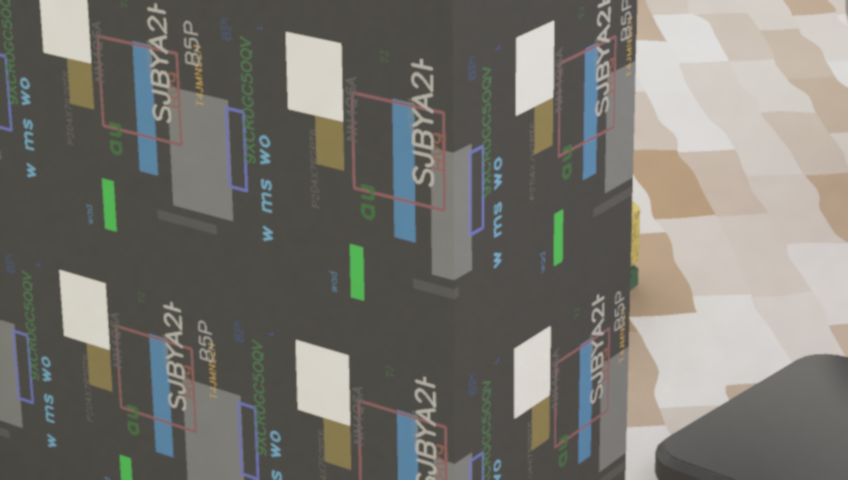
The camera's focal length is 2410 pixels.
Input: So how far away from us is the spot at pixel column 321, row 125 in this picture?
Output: Roughly 41.1 centimetres from the viewpoint.
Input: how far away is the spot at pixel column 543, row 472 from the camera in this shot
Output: That's 44.5 centimetres.
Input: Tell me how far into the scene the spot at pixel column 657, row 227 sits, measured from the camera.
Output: The spot at pixel column 657, row 227 sits about 68.4 centimetres away.
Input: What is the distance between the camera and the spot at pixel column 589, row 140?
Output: The camera is 43.2 centimetres from the spot at pixel column 589, row 140.
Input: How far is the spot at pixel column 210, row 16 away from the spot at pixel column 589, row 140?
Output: About 7.2 centimetres, straight-line.
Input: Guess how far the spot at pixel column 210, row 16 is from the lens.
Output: Somewhere near 41.8 centimetres.
